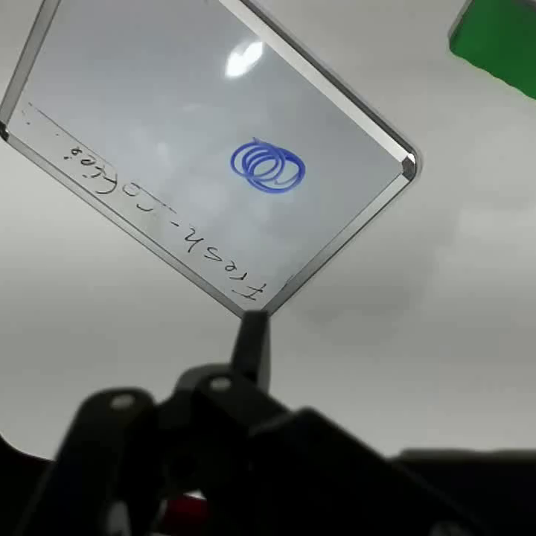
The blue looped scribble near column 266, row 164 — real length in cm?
Around 7.0cm.
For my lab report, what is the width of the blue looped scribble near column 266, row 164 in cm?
Around 4.8cm.
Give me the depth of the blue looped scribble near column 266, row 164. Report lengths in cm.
Around 53.6cm.
